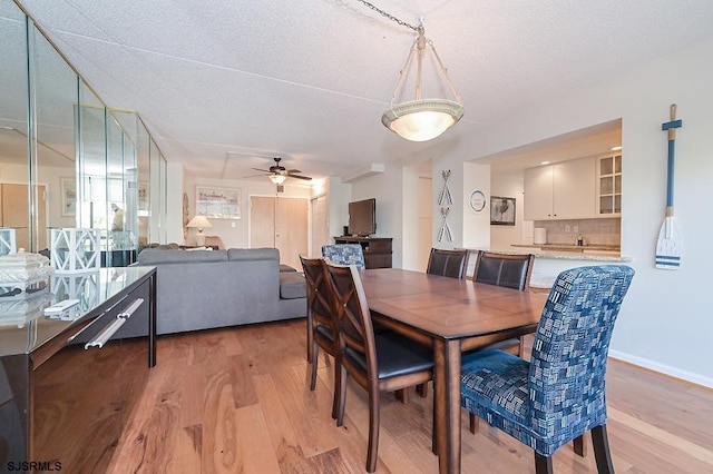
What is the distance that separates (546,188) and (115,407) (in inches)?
227

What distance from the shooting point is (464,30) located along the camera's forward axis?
2.07 m

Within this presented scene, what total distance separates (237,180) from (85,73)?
5.18 m

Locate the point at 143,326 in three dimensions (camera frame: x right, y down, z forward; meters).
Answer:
(-1.24, 0.52, 1.81)

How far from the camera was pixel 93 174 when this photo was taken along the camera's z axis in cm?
292

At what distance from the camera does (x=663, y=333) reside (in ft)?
7.80

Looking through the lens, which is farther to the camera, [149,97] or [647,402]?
[149,97]

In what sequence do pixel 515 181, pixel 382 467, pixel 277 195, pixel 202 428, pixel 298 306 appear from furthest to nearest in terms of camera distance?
1. pixel 277 195
2. pixel 515 181
3. pixel 298 306
4. pixel 202 428
5. pixel 382 467

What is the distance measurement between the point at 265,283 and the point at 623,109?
3.67 metres

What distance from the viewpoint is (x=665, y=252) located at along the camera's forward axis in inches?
92.4

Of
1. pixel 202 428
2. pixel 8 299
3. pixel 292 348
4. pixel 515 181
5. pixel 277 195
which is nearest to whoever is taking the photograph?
pixel 8 299

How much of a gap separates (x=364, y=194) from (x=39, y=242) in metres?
5.42

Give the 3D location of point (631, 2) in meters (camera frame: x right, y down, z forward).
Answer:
(1.61, -1.37, 1.82)

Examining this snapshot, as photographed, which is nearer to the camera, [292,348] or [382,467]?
[382,467]

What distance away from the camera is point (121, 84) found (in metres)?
2.83

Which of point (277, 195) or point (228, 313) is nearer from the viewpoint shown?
point (228, 313)

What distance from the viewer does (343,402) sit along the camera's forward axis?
1.68 meters

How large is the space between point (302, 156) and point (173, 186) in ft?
8.45

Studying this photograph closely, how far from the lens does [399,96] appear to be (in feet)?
9.89

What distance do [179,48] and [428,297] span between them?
2449 mm

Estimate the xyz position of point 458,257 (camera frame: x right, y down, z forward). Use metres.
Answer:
(0.84, 0.17, 2.57)

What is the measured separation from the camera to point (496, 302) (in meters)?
1.58

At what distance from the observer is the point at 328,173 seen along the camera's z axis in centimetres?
688
